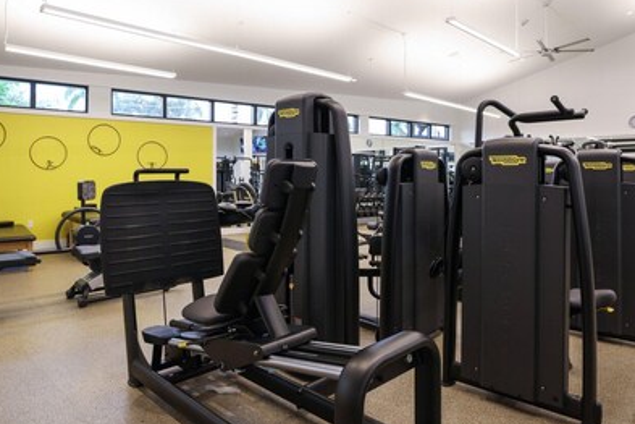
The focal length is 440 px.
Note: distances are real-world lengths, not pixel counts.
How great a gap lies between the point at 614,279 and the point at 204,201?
2845 millimetres

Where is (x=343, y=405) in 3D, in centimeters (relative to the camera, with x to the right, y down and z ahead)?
(7, 56, 137)

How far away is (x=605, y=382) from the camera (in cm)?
273

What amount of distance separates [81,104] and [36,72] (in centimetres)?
86

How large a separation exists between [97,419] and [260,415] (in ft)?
2.68

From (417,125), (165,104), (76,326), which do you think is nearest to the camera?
(76,326)

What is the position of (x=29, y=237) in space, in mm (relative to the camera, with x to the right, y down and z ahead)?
(-3898, 322, 5883)

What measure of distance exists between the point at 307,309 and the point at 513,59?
9408 mm

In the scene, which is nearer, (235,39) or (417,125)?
(235,39)

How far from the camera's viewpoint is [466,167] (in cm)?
243

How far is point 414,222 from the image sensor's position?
2905 mm

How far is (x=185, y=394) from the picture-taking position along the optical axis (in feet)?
7.32

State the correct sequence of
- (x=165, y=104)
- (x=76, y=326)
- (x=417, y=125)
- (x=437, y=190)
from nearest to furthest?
(x=437, y=190)
(x=76, y=326)
(x=165, y=104)
(x=417, y=125)

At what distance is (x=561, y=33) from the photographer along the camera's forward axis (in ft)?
31.3

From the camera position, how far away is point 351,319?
2.46 m

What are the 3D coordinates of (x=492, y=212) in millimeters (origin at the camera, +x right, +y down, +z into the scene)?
(896, -6, 2328)

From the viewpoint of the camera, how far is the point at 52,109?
7.34 metres

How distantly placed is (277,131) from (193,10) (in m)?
4.60

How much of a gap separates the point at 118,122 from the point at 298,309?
6951mm

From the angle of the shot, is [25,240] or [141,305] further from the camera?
[25,240]

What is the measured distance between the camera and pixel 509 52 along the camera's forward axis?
7.72 meters

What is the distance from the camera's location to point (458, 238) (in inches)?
97.8

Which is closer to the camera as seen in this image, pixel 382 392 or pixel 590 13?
pixel 382 392
